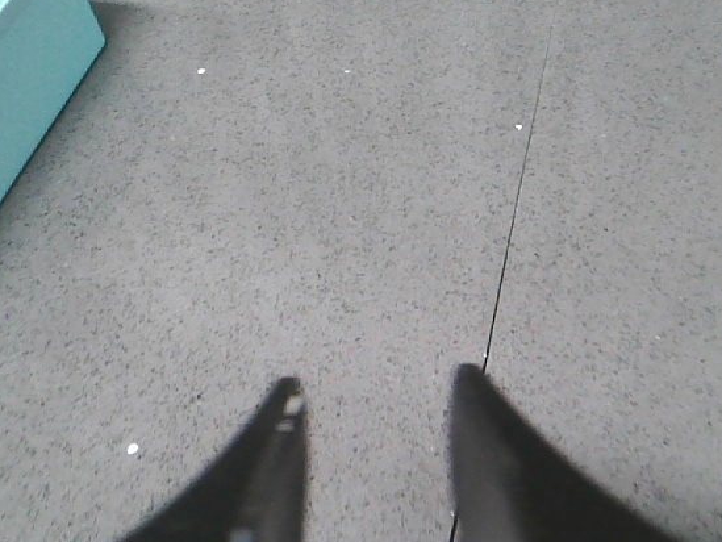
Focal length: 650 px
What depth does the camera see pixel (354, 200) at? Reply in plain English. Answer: About 45.9 centimeters from the camera.
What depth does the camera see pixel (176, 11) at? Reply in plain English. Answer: About 58.9 centimeters from the camera.
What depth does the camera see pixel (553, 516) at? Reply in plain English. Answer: About 7.0 centimeters from the camera.
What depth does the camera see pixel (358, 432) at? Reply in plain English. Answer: About 37.8 centimeters from the camera.
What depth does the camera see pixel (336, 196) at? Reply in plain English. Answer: About 46.3 centimeters from the camera.
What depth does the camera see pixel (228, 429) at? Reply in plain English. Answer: About 38.8 centimeters from the camera.
